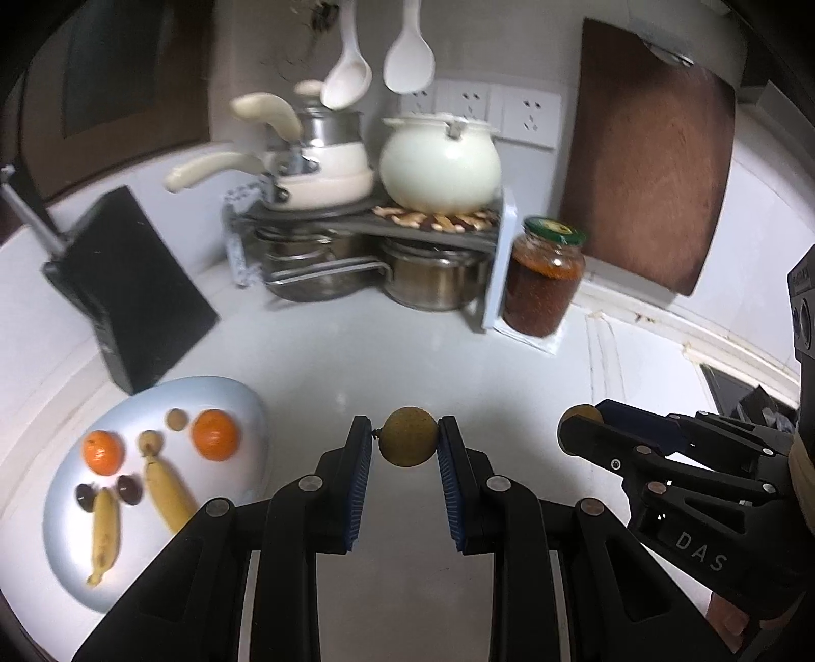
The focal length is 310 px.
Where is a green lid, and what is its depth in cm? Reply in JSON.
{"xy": [553, 230], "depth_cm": 32.0}
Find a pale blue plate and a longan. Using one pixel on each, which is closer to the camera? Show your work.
Pale blue plate: at (235, 403), depth ≈ 26.9 cm
Longan: at (409, 437), depth ≈ 11.0 cm
Depths: 11.0 < 26.9
Closer: longan
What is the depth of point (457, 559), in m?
0.188
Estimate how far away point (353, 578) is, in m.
0.173
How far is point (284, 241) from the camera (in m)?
0.378
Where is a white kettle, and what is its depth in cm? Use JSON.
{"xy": [441, 163], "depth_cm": 31.1}
